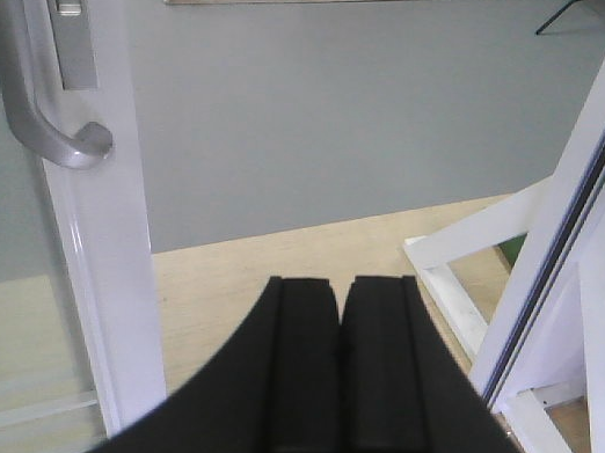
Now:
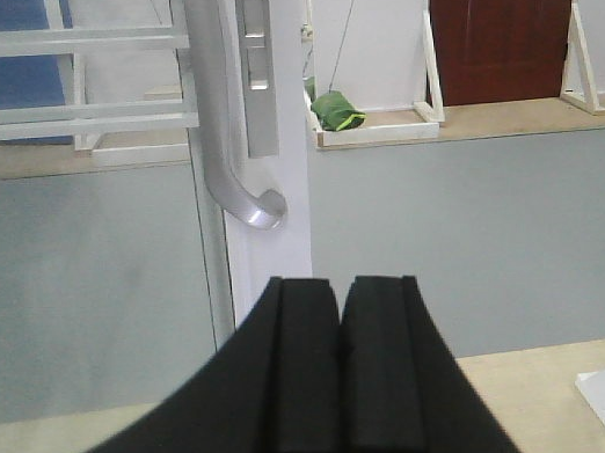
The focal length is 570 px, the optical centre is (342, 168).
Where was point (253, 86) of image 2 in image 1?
[62, 11]
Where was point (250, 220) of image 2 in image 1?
[69, 163]
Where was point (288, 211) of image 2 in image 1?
[114, 144]
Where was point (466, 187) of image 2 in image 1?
[322, 55]
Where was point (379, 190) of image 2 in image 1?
[233, 55]
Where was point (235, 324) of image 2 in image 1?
[63, 252]
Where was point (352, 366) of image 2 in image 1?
on the gripper
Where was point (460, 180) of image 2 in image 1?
[317, 47]
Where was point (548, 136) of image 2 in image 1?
[405, 3]
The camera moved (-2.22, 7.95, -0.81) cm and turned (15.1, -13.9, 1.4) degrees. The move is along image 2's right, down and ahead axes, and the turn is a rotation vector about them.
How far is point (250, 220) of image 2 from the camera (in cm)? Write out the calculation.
Same point in image 1: (69, 163)
Lens distortion: small
With the camera's turn undone = (69, 163) rotated by (-15.1, 13.9, -1.4) degrees = (220, 316)
Parallax in y = 316 - 220 = 96 px
Pixels from centre = 316 - 168 = 148 px
Depth = (focal length * move down - pixels from centre * move ahead) / parallax = (570 * 7.95 - 148 * (-0.81)) / 96 = (4531.5 - (-119.88)) / 96 = 4651.38 / 96 = 48.5 cm
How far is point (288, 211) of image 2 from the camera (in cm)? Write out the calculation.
Same point in image 1: (114, 144)
Lens distortion: small
With the camera's turn undone = (114, 144) rotated by (-15.1, 13.9, -1.4) degrees = (261, 298)
Parallax in y = 298 - 211 = 87 px
Pixels from centre = 298 - 168 = 130 px
Depth = (focal length * move down - pixels from centre * move ahead) / parallax = (570 * 7.95 - 130 * (-0.81)) / 87 = (4531.5 - (-105.3)) / 87 = 4636.8 / 87 = 53.3 cm
